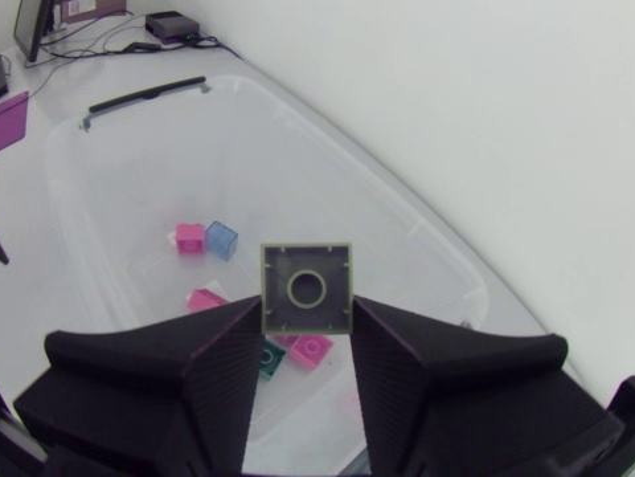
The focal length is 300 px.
- How much distance separates the camera from the green brick at (307, 284)? [mm] Answer in JSON.
- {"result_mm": 103}
- the depth at point (209, 213)? [mm] Answer in JSON.
- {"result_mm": 333}
- How far is point (513, 117) from me, looking through this camera? [mm] Answer in JSON.
- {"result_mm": 332}
- Find the distance between point (119, 187) and the camera. [mm] Answer in JSON.
- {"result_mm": 226}
- What distance separates point (525, 206) from the camera? [mm] Answer in JSON.
- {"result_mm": 375}
- Of point (94, 302) and point (488, 39), is the latter farther from the camera? Answer in JSON.
- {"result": true}
- How far into the scene is point (147, 317), counting from the camera? [mm] Answer in JSON.
- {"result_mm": 263}
- how far between point (209, 213) and point (525, 206)
[mm] Answer in JSON.
- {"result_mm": 443}
